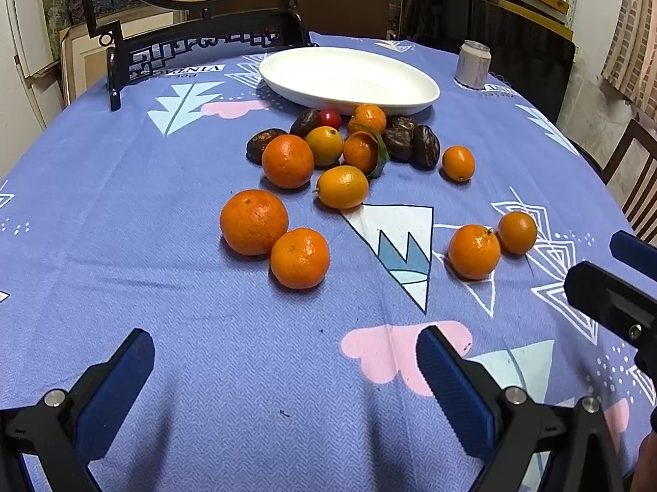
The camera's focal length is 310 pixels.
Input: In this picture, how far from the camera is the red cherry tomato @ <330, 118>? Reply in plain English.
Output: The red cherry tomato @ <330, 118> appears at a camera distance of 12.2 inches.
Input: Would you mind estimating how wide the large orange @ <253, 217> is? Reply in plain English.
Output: Measured across, the large orange @ <253, 217> comes to 1.6 inches.
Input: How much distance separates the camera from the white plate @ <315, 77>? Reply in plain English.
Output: The white plate @ <315, 77> has a depth from the camera of 17.1 inches.
